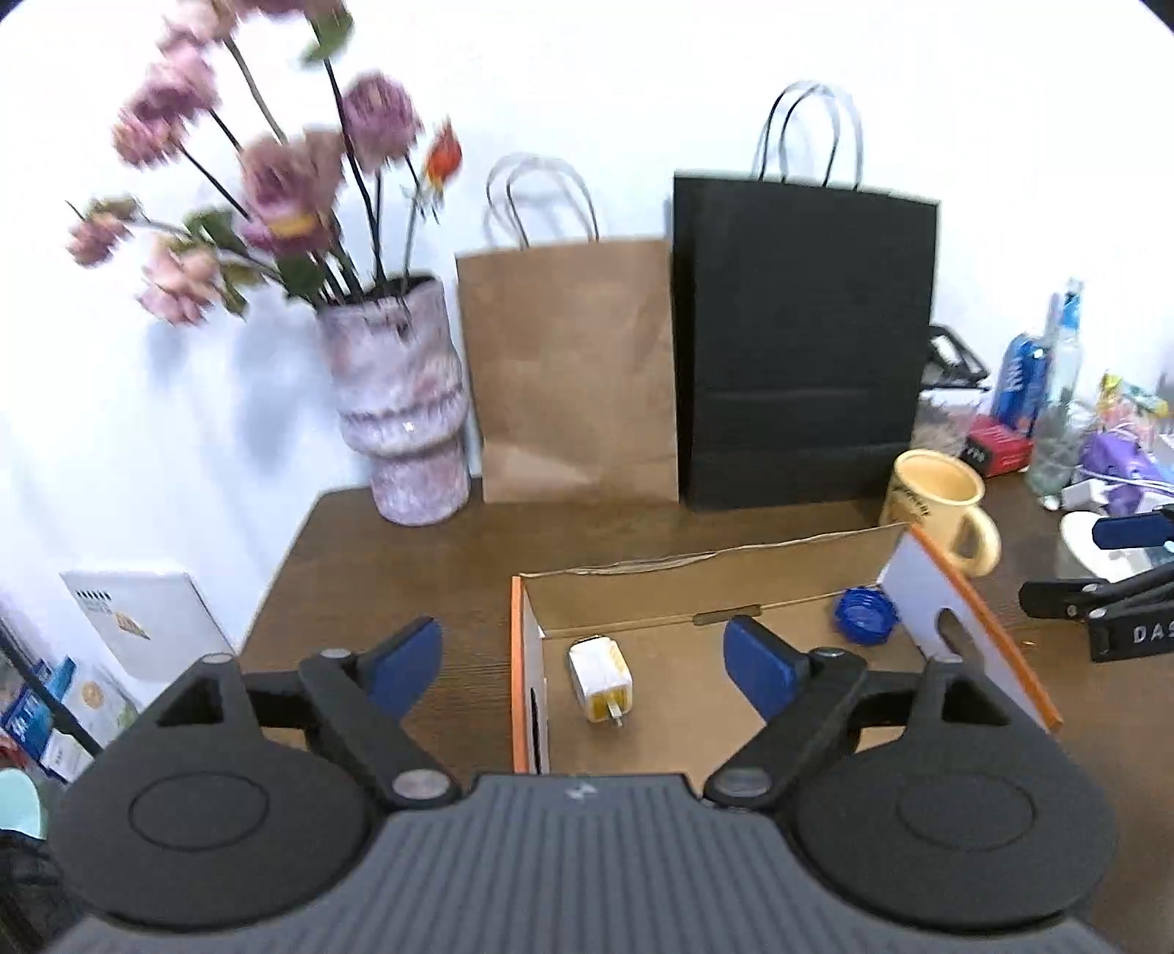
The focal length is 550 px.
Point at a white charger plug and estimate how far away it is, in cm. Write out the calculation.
Location: (601, 679)
Opposite edges: (575, 690), (631, 674)
Span in pixels = √((631 - 575)² + (690 - 674)²) = 58 px
Physical span ≈ 3.8 cm
Depth = focal length × physical span / span in pixels = 550 × 3.8 / 58 = 36.0 cm
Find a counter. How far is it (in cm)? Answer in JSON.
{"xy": [412, 558], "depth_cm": 52.2}
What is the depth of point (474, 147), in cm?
45.8
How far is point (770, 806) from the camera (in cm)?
5.6
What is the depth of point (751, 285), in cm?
44.6
